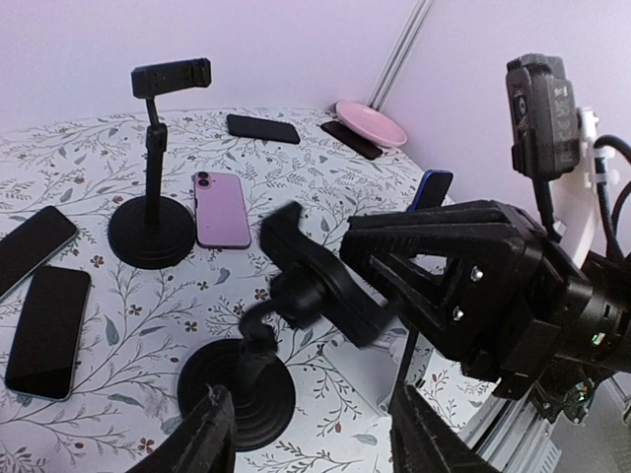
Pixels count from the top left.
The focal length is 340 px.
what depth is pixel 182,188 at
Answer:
0.458 m.
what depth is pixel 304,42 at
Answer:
0.643 m.
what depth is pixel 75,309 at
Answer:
0.275 m.
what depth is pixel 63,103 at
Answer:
0.440 m.
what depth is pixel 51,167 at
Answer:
0.389 m.
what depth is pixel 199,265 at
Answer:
0.382 m.
